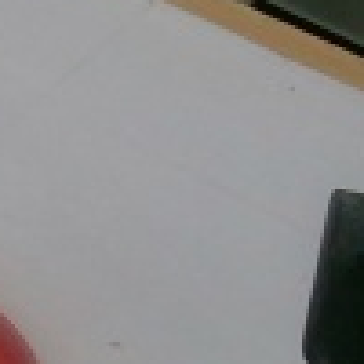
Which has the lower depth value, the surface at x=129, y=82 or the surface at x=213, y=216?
the surface at x=213, y=216

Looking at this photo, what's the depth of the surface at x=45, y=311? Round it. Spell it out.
twenty-five centimetres

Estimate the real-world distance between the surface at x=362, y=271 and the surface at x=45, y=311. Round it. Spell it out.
seventeen centimetres

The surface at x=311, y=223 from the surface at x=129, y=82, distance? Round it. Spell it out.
eleven centimetres

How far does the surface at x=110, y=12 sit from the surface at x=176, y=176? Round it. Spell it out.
fourteen centimetres

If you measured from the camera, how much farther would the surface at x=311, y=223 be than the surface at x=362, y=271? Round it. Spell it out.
twenty-five centimetres

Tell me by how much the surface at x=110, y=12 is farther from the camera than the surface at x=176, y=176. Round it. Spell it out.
ten centimetres

